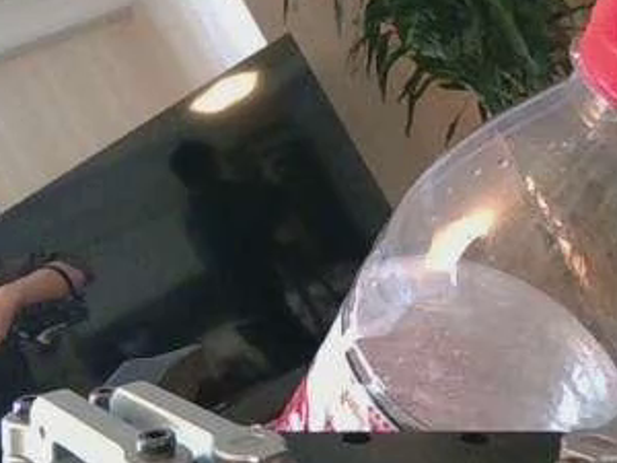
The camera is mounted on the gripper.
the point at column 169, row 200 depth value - 264.1 centimetres.
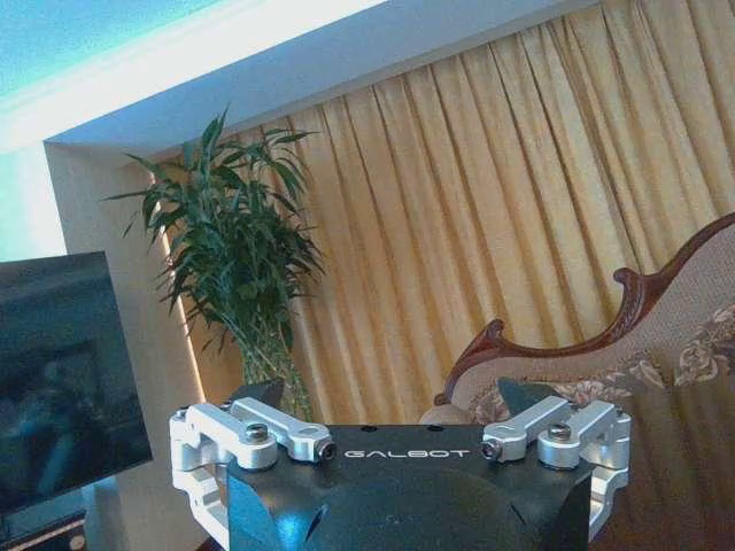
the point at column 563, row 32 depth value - 243.8 centimetres.
